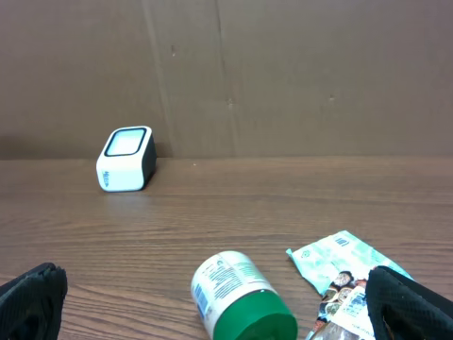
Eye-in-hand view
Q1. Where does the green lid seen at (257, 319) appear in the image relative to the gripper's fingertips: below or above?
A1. In the image, the green lid seen at (257, 319) is below the gripper's fingertips.

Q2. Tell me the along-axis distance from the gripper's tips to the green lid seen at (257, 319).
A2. Around 0.082 m to go.

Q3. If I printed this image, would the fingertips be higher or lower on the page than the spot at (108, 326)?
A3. The fingertips are higher in the image.

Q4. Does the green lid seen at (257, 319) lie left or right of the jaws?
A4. Right, that's it.

